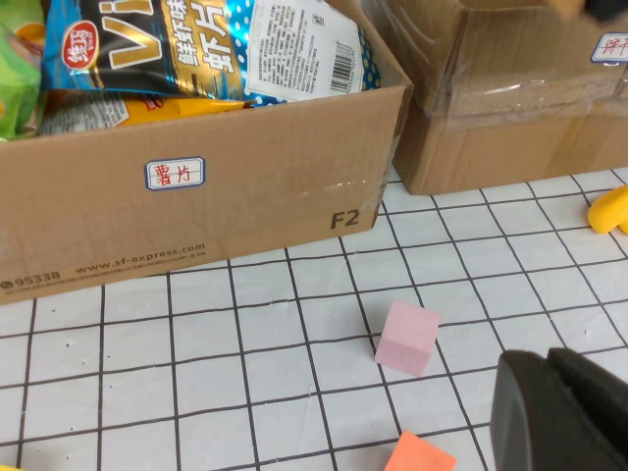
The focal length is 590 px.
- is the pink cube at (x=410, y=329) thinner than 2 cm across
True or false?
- False.
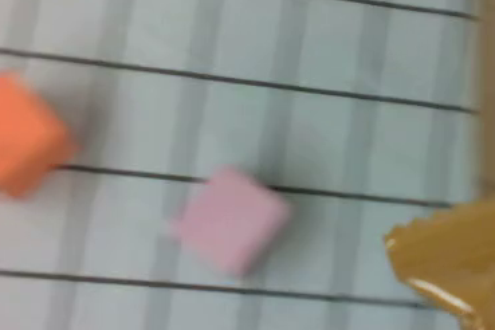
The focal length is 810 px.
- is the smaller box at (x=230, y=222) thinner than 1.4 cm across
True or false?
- False.
